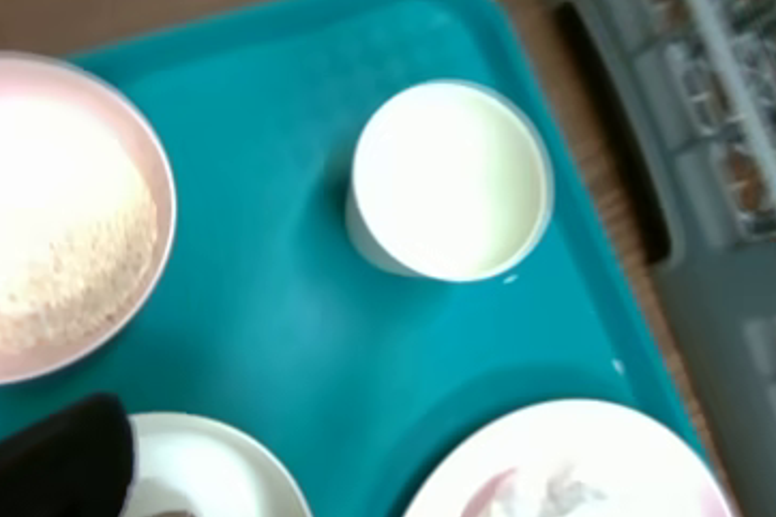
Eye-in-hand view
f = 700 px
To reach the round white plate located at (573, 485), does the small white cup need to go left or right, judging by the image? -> right
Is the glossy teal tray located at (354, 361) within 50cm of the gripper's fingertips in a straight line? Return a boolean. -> true
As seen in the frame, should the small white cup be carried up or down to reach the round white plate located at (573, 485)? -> down
